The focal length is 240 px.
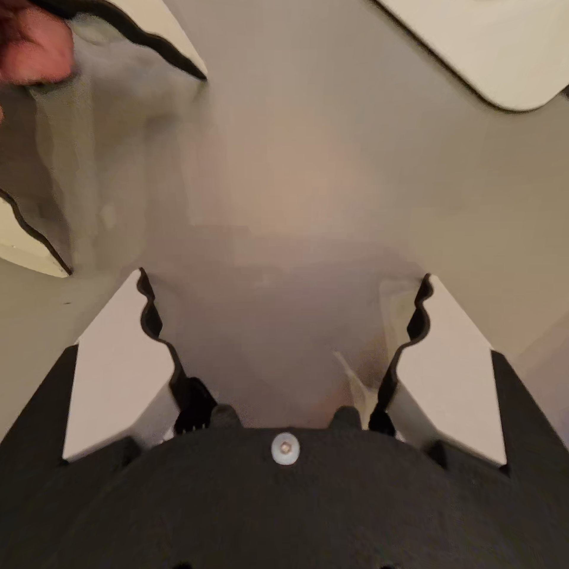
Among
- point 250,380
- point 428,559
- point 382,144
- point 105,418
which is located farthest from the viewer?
point 382,144

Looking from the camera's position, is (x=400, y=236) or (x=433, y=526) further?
(x=400, y=236)

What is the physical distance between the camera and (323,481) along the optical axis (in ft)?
0.15

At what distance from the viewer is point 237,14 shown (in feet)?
0.55

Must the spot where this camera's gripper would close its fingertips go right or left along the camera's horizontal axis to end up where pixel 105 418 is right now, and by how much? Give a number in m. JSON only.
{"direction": "left", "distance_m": 0.044}

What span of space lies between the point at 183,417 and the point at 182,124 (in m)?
0.18

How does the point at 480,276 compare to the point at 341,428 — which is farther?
the point at 480,276

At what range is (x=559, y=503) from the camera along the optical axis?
0.05m

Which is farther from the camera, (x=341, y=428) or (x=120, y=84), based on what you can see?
(x=120, y=84)

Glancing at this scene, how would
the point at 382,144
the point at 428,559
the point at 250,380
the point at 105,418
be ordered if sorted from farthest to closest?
the point at 382,144, the point at 250,380, the point at 105,418, the point at 428,559

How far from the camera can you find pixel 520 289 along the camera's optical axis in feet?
0.46

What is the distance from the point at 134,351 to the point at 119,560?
4.9cm

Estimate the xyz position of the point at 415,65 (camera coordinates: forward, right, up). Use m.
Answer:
(0.162, 0.089, 0.149)

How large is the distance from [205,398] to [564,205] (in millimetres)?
242

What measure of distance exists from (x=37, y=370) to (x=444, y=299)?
208 mm

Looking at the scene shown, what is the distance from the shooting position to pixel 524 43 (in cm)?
16.0

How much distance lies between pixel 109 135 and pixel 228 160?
7.9 centimetres

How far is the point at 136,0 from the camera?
0.376ft

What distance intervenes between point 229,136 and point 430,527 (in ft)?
0.61

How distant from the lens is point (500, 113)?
0.16 metres

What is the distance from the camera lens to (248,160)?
151 mm

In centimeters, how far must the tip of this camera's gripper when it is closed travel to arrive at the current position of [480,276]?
11.6

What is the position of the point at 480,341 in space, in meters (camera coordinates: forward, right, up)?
(0.080, 0.066, -0.019)

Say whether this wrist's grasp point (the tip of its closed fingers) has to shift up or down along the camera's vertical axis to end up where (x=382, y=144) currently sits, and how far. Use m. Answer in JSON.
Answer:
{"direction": "up", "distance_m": 0.075}

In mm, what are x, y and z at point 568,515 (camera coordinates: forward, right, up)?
(44, 53, -43)

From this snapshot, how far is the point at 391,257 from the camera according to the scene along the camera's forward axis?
142 millimetres

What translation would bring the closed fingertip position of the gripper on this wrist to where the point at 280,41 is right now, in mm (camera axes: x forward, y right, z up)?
(12, -3, 153)
